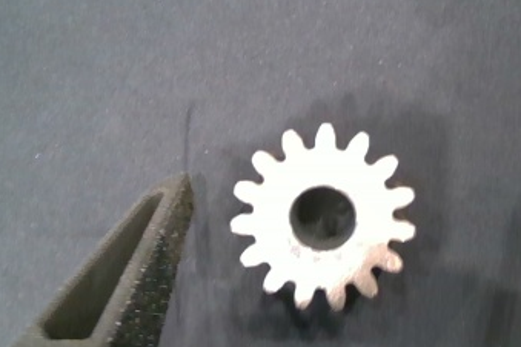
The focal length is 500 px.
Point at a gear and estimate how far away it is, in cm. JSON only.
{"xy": [321, 224], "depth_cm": 13.5}
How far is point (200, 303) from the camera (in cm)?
14.3
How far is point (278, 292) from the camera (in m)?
0.142
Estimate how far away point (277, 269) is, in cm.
11.8
